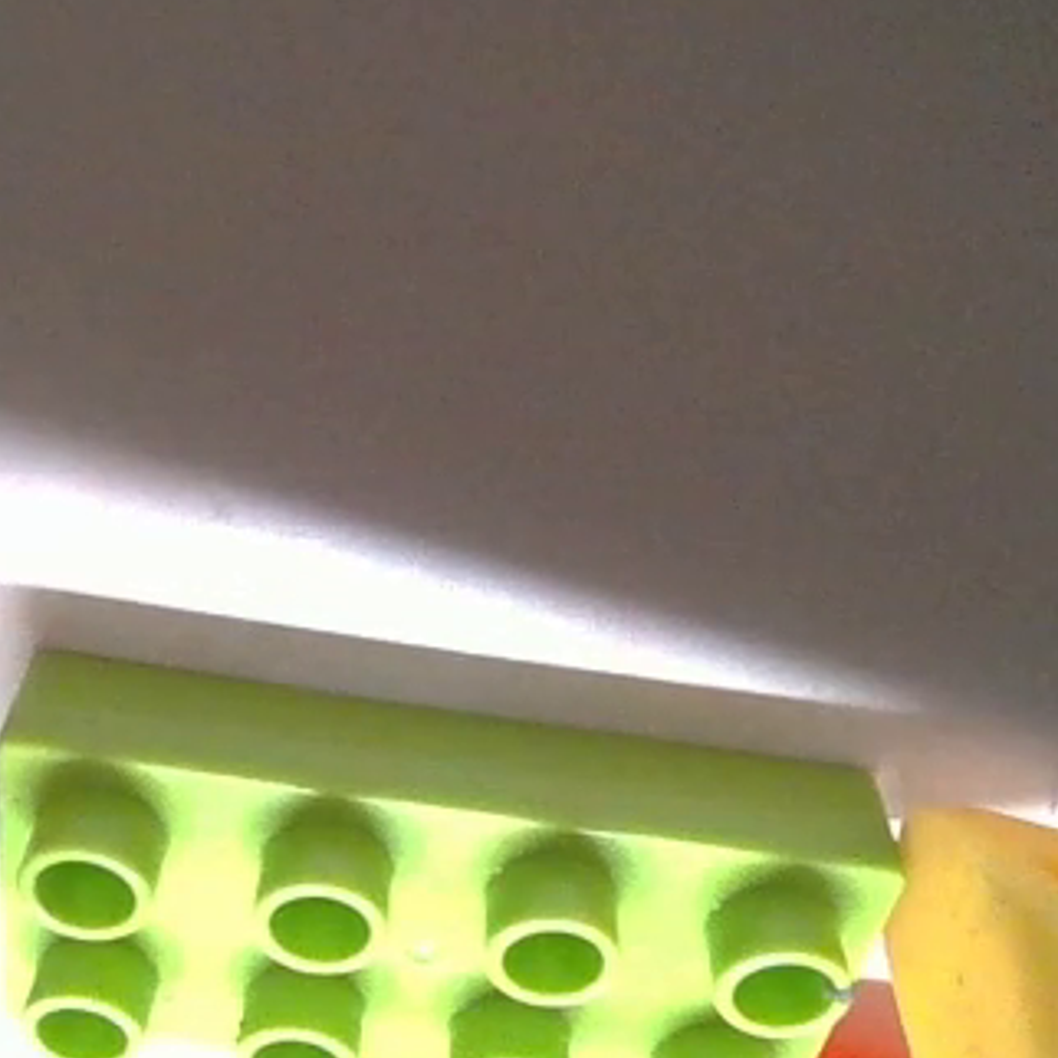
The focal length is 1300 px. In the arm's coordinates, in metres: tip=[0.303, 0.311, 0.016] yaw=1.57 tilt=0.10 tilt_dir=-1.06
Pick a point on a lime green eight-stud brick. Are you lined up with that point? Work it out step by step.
Lime green eight-stud brick: pixel (435, 882)
Where the gripper would land: (410, 870)
Offset right in the picture ≈ 0.002 m
Offset up in the picture ≈ -0.002 m
Picture right, in the arm's axes = (cos(yaw), sin(yaw)) = (cos(1.57), sin(1.57)) = (0.001, 1.000)
Picture up, in the arm's axes = (-sin(yaw), cos(yaw)) = (-1.000, 0.001)
Move = offset right · picture right + offset up · picture up = 0.002 · (0.001, 1.000) + (-0.002) · (-1.000, 0.001) = (0.002, 0.002) m
Goal = tip + move = (0.303, 0.311) + (0.002, 0.002) = (0.305, 0.313) m
Length of the move = √(0.002² + 0.002²) = 0.003 m
Lined up (within 0.02 m)? 0.003 < 0.02, so yes
